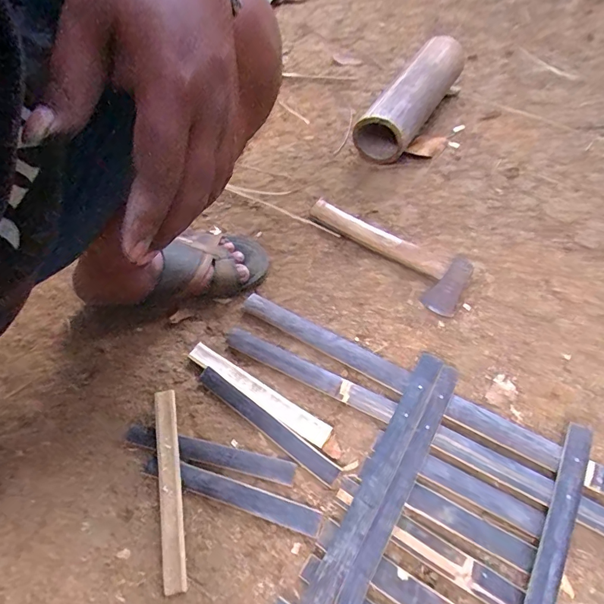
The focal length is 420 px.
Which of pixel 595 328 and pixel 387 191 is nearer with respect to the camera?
pixel 595 328

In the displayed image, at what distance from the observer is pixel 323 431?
506mm

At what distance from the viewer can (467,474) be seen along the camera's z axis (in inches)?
18.78

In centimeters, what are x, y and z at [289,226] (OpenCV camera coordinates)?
(-2.1, -12.7, 71.0)

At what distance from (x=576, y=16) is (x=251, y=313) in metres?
1.21

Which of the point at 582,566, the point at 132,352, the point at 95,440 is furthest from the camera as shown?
the point at 132,352

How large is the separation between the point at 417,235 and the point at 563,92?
1.637 feet

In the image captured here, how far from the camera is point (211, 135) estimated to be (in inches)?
8.70

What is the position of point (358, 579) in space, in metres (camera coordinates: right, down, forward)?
(0.055, 0.270, 0.409)

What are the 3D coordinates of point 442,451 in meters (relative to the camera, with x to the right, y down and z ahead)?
(0.163, 0.174, 0.491)

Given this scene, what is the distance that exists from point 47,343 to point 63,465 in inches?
7.29

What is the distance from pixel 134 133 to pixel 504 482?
49.3cm

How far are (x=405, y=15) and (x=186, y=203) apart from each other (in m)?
1.28

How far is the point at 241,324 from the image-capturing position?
606mm

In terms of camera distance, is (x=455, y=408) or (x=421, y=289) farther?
(x=421, y=289)

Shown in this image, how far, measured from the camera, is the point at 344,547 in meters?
0.43

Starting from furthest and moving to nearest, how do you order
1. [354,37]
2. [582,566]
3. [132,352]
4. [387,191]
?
[354,37], [387,191], [132,352], [582,566]

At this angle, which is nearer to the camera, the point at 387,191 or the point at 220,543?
the point at 220,543

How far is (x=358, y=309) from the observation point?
613mm

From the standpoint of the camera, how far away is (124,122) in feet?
0.66

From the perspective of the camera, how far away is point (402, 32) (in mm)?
1044

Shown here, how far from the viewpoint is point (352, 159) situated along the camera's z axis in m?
0.80

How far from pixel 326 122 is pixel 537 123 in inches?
16.17
